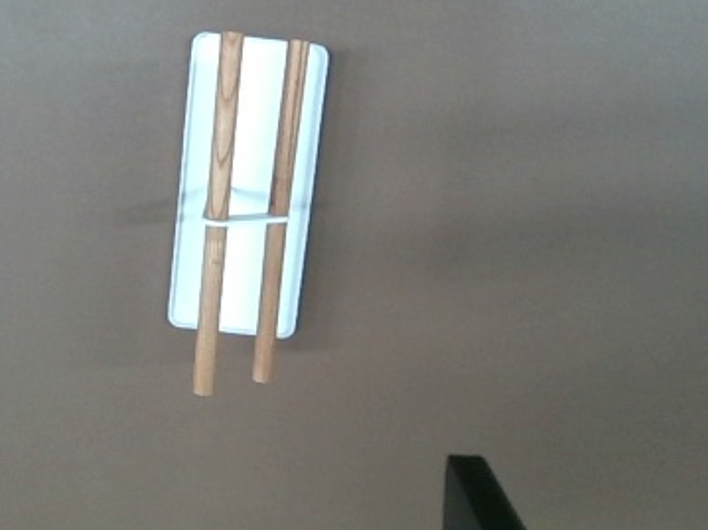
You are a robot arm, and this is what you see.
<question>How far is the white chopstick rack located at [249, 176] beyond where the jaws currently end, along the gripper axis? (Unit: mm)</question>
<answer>388 mm</answer>
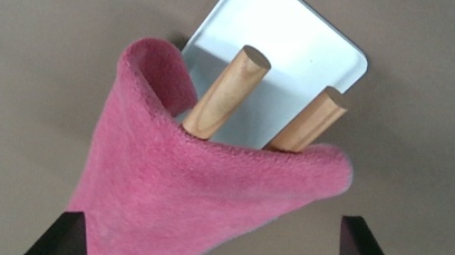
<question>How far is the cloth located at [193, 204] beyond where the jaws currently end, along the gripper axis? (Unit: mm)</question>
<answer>51 mm</answer>
